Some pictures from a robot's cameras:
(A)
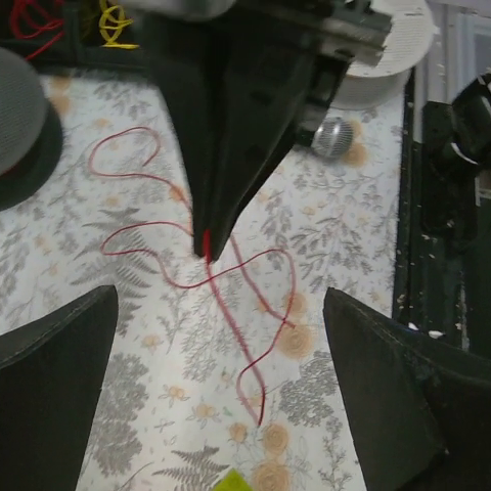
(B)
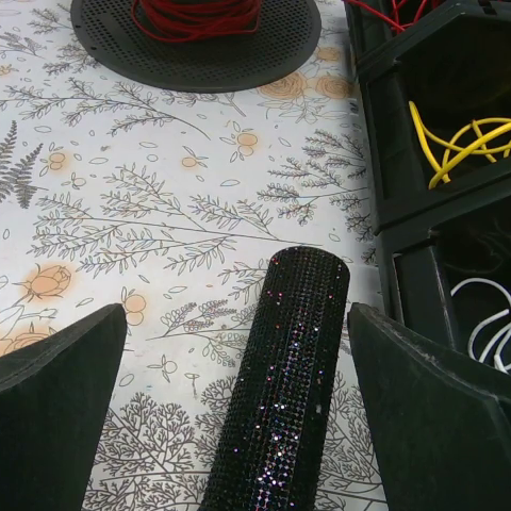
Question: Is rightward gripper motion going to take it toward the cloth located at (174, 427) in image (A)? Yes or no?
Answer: no

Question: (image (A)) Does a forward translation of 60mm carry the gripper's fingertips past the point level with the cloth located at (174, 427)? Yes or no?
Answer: yes

